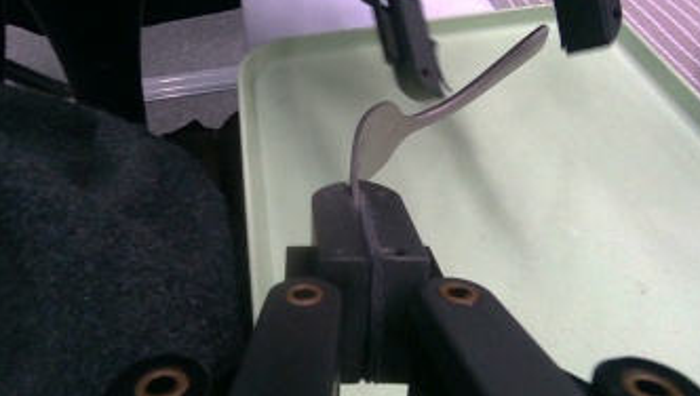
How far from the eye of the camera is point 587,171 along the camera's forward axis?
26.2 cm

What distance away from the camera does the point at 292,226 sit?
24.0cm

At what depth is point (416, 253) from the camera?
0.276 ft

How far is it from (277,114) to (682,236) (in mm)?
227

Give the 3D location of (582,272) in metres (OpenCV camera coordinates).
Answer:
(0.109, 0.035, 0.225)

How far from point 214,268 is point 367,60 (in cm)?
18.6

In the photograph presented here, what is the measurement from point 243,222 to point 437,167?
0.11 metres

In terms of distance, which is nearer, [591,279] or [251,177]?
[591,279]

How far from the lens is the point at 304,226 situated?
240mm

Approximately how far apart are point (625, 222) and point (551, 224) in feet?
0.12

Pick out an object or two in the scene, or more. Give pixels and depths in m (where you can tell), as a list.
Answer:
- thin metal utensil (439, 110)
- green tray (551, 207): 0.248 m

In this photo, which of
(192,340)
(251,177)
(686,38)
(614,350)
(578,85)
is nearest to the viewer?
(192,340)

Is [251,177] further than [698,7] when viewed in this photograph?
No

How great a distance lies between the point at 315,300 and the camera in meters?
0.07

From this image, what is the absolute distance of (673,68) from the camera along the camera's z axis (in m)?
0.30

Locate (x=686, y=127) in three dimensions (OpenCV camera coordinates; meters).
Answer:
(0.194, -0.041, 0.281)

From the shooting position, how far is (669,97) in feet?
0.96

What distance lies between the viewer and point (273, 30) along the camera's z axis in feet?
1.14
